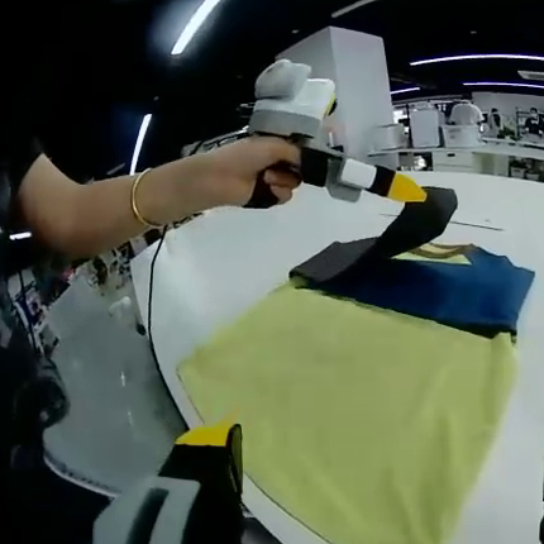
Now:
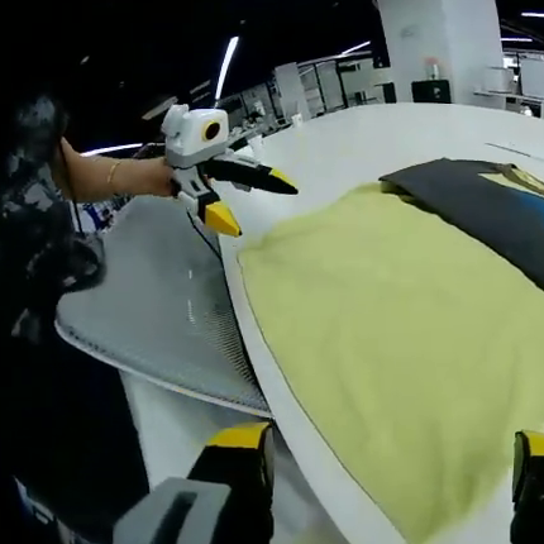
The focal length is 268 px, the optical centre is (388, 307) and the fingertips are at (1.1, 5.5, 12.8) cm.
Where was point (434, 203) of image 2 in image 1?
[345, 290]
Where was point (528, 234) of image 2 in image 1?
[432, 299]
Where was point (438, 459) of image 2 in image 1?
[400, 512]
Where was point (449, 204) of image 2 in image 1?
[358, 288]
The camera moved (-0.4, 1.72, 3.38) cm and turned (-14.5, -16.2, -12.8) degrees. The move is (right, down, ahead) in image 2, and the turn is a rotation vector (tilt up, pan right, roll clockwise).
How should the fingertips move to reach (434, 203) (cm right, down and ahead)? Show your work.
Match in image 1: (345, 290)
Lens distortion: too large to triangulate
Depth by eye ~ 30.3 cm
Right of the camera ~ 5.5 cm
Down from the camera ~ -12.7 cm
Offset = (right, down, depth) - fingertips = (5.5, -12.7, 30.3) - (1.1, 5.5, 12.8) = (4.4, -18.2, 17.5) cm
Between the fingers? no
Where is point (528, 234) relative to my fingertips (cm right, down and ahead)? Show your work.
Match in image 1: (432, 299)
Lens distortion: too large to triangulate
Depth by eye ~ 24.4 cm
Right of the camera ~ 14.5 cm
Down from the camera ~ -7.6 cm
Offset = (right, down, depth) - fingertips = (14.5, -7.6, 24.4) - (1.1, 5.5, 12.8) = (13.4, -13.1, 11.6) cm
Between the fingers? no
